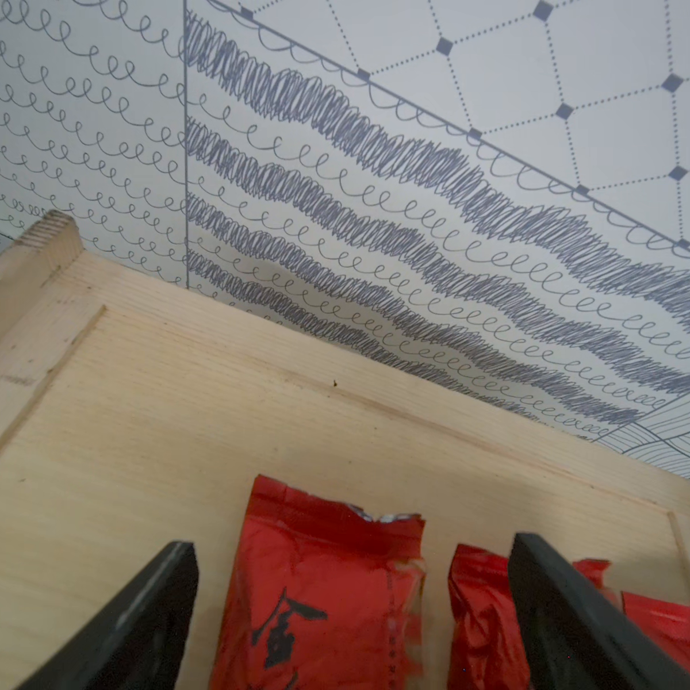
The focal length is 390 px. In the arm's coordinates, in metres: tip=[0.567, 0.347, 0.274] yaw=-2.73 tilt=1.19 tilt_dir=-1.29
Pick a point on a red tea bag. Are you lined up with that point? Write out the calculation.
Red tea bag: at (322, 602)
Going straight down, the gripper lands at: (343, 564)
Error right in the image ~ -0.006 m
Error up in the image ~ -0.008 m
Image right, in the arm's axes = (cos(yaw), sin(yaw)) = (cos(-2.73), sin(-2.73)) = (-0.916, -0.400)
Image up, in the arm's axes = (-sin(yaw), cos(yaw)) = (0.400, -0.916)
Move = error right * image right + error up * image up = -0.006 * (-0.916, -0.400) + (-0.008) * (0.400, -0.916) = (0.002, 0.010) m
Goal = tip + move = (0.567, 0.347) + (0.002, 0.010) = (0.569, 0.357) m
Distance to move = sqrt(0.002**2 + 0.010**2) = 0.010 m
Lined up (within 0.02 m)? 0.010 < 0.02, so yes
